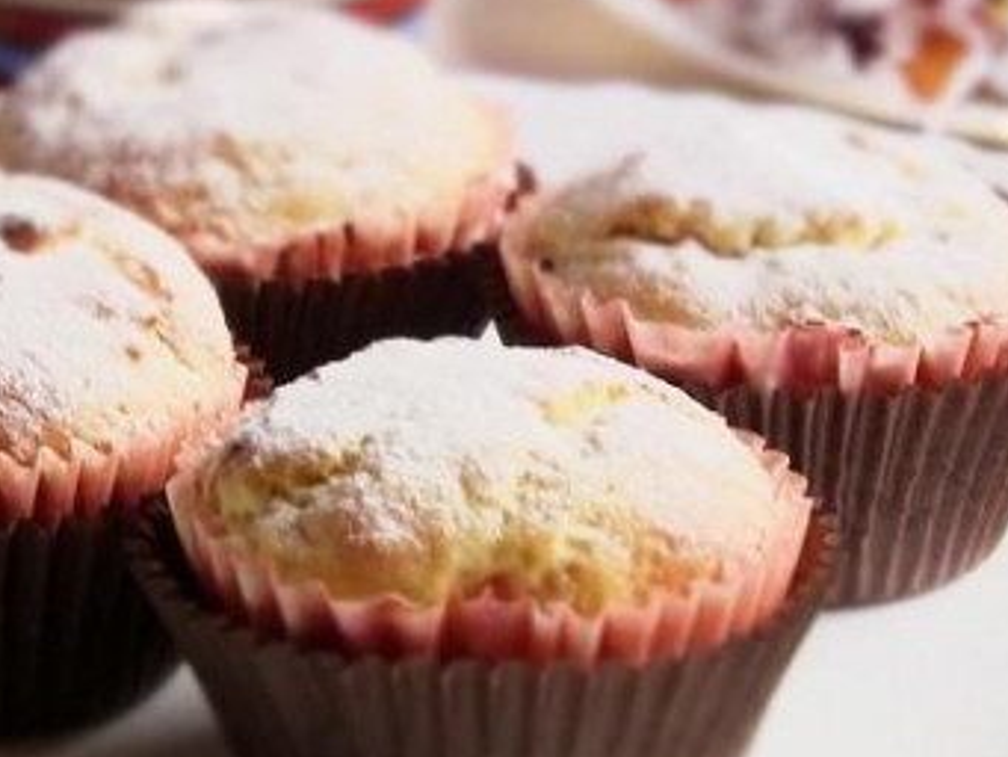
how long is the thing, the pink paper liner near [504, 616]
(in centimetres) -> 5.9 centimetres.
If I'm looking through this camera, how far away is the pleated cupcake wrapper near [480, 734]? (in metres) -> 0.415 metres.
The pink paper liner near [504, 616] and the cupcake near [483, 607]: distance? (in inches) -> 0.1 inches.
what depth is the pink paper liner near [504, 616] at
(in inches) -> 16.2 inches.
